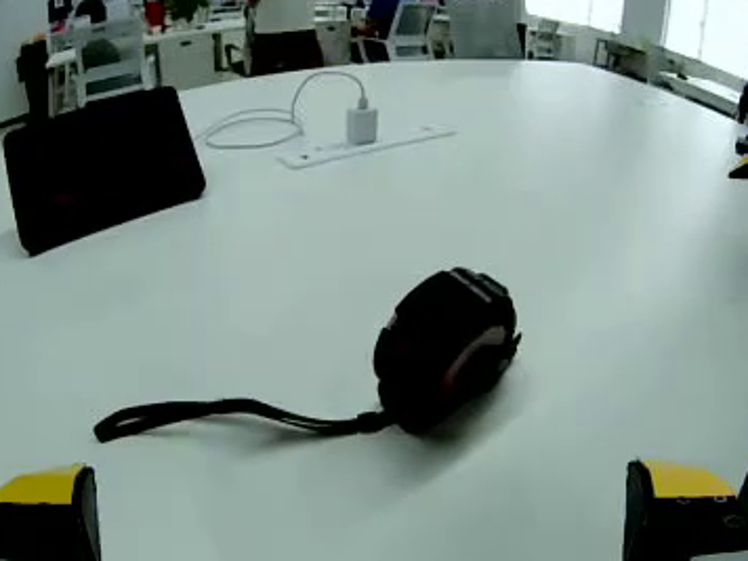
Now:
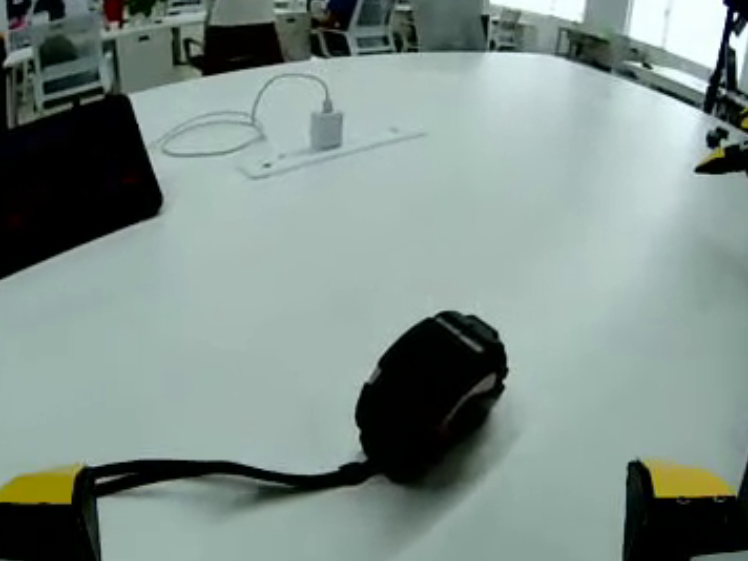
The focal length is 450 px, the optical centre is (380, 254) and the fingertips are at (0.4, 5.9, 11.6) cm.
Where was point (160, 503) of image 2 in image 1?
[179, 443]
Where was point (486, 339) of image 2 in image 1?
[494, 292]
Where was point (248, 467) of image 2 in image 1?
[269, 407]
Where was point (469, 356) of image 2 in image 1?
[478, 305]
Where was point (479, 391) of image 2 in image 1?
[487, 343]
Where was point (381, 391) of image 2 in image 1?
[397, 337]
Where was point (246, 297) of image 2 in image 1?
[280, 269]
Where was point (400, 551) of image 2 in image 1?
[409, 498]
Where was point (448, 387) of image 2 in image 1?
[460, 332]
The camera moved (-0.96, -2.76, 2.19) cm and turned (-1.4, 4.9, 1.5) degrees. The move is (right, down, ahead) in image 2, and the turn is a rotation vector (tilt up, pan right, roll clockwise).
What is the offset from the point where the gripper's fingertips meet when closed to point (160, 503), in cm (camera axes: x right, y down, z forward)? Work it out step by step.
Match in image 1: (179, 443)
Lens distortion: too large to triangulate
Estimated depth ≈ 20.0 cm
Right of the camera ≈ -12.2 cm
Down from the camera ≈ 13.8 cm
Offset = (right, down, depth) - fingertips = (-12.2, 13.8, 20.0) - (0.4, 5.9, 11.6) = (-12.6, 7.9, 8.4) cm
Is that point where the fingertips would close? no
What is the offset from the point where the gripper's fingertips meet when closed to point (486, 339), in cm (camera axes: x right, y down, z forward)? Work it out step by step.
Match in image 1: (494, 292)
Lens distortion: small
Corrected for the turn = (494, 292) rotated by (1.4, -4.9, -1.5) degrees = (454, 278)
Parallax in y = 278 - 339 = -61 px
Pixels from centre = 278 - 254 = 24 px
Depth = (focal length · move down - pixels from centre · move ahead) / parallax = (450 · (-2.76) - 24 · 2.19) / (-61) = (-1242 - 52.56) / (-61) = -1294.56 / (-61) = 21.2 cm
Right of the camera ≈ 5.1 cm
Down from the camera ≈ 4.1 cm
Offset = (right, down, depth) - fingertips = (5.1, 4.1, 21.2) - (0.4, 5.9, 11.6) = (4.7, -1.8, 9.6) cm
Is that point where the fingertips would close? no
